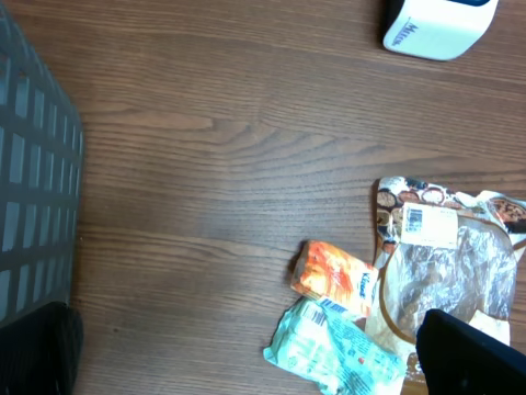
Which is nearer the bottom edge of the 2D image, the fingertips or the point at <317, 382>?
the point at <317, 382>
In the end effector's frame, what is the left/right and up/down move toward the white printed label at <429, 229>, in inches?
6.9in to the right; 4.2in down
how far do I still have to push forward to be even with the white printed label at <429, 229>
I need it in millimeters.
223mm
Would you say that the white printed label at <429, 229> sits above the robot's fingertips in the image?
yes
